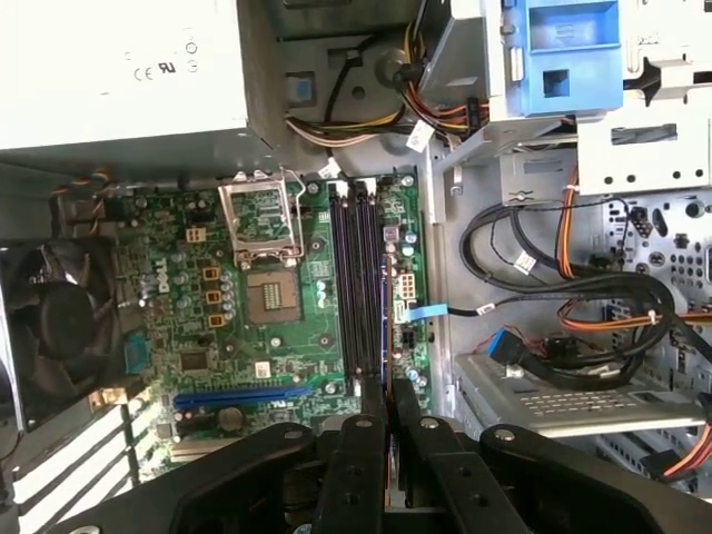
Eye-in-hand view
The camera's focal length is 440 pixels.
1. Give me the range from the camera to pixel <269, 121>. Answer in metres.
0.245 m
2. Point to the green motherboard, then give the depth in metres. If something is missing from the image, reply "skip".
<279, 302>, 0.343 m
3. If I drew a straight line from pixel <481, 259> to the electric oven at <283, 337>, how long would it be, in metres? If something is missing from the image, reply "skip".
skip
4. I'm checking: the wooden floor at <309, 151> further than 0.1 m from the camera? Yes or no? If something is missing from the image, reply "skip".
skip
